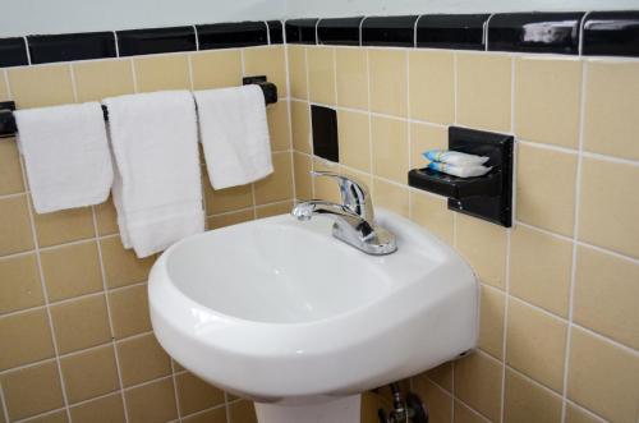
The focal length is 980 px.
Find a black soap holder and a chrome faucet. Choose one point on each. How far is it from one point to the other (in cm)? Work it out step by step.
Black soap holder: at (477, 188), depth ~ 139.1 cm
Chrome faucet: at (350, 216), depth ~ 158.5 cm
Gap across the image ~ 17.8 cm
Depth gap = 158.5 - 139.1 = 19.4 cm
Total distance = sqrt(gap across the image**2 + depth gap**2) = sqrt(17.8**2 + 19.4**2) = 26.3 cm
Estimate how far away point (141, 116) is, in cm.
170.7
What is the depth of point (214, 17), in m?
1.830
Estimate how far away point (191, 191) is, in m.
1.785
